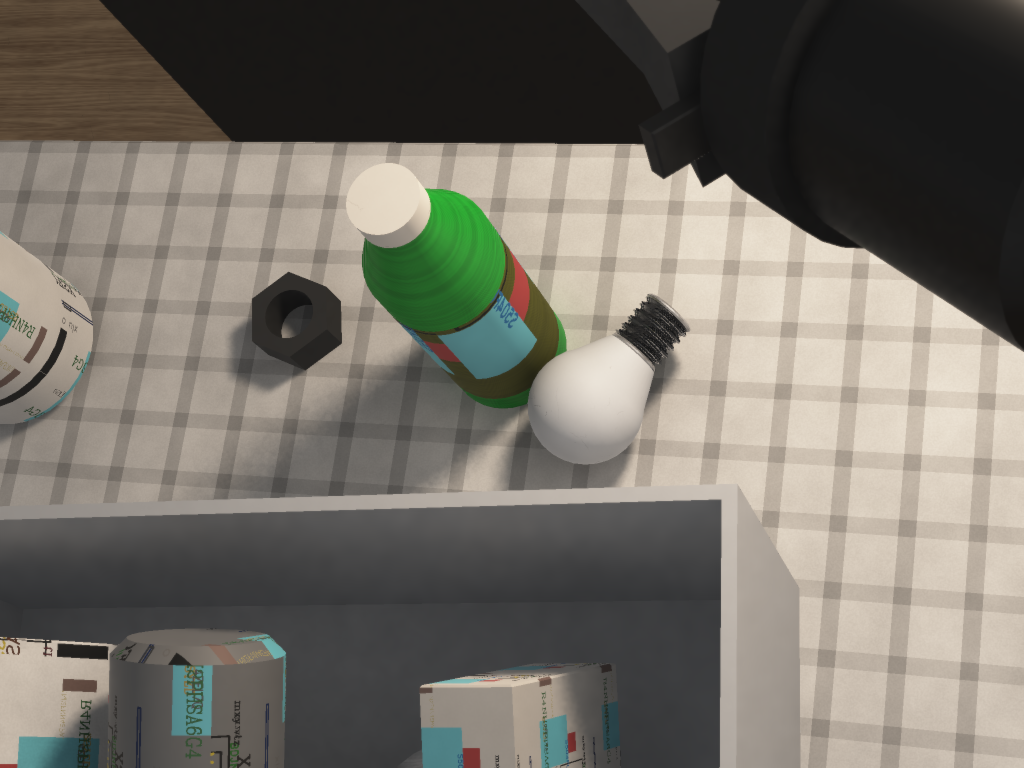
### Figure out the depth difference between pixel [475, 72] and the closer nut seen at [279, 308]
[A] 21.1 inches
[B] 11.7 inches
A

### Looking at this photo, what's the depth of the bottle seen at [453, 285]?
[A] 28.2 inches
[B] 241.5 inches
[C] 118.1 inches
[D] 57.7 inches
A

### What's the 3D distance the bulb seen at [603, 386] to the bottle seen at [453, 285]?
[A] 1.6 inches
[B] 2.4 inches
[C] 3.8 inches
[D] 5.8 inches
C

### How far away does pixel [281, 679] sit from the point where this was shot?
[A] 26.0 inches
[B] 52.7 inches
A

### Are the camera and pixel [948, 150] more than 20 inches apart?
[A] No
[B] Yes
A

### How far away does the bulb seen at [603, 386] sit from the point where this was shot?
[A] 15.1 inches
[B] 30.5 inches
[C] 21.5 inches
B

